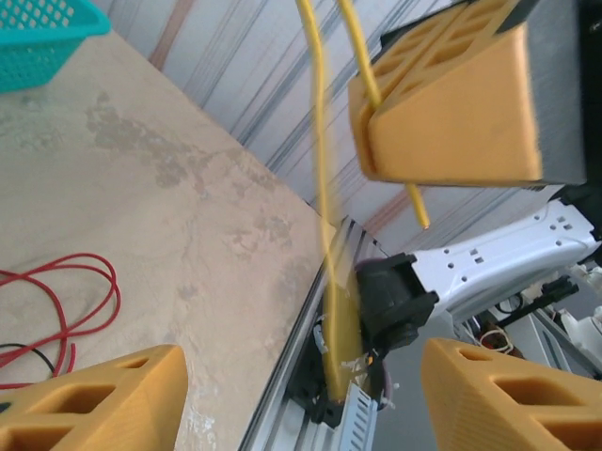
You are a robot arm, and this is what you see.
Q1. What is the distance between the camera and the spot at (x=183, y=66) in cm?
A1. 69.0 centimetres

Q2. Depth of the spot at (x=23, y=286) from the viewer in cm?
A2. 29.1 centimetres

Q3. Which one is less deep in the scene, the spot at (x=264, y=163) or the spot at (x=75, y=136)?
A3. the spot at (x=75, y=136)

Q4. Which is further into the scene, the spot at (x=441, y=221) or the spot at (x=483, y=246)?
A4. the spot at (x=441, y=221)

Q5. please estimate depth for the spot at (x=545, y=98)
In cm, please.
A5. 8.5 centimetres

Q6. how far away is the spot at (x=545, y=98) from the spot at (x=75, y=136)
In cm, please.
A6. 46.6 centimetres

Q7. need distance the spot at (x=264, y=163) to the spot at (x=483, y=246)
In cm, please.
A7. 45.5 centimetres

